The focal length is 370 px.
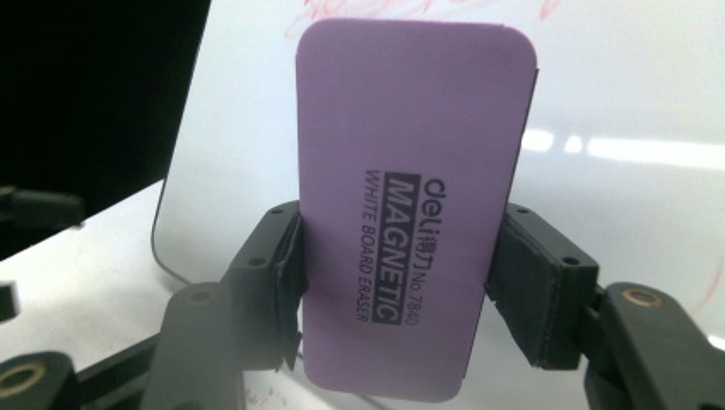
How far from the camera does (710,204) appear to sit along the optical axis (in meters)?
0.137

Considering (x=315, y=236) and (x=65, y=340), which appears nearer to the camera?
(x=315, y=236)

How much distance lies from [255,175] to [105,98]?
3.274 ft

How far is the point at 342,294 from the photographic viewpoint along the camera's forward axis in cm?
9.0

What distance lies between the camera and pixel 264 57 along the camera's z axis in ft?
0.922

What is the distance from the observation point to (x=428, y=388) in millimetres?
97

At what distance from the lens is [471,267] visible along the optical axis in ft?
0.276

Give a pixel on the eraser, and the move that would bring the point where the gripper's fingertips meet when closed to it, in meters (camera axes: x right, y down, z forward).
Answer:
(411, 214), offset (0.002, -0.004, -0.032)

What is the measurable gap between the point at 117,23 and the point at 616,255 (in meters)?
1.200

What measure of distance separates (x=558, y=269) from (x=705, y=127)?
12.7cm

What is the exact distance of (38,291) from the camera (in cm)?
36.5

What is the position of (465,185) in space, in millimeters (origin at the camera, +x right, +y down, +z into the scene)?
(22, -4, 78)

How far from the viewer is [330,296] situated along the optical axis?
90 mm

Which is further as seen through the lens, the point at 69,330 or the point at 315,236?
the point at 69,330

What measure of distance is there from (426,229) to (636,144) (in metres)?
0.124

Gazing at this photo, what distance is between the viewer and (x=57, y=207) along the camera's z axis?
0.263 metres

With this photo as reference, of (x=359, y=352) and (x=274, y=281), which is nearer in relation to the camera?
(x=274, y=281)

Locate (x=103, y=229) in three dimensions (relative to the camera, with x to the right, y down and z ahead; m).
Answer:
(-0.310, 0.030, 0.443)
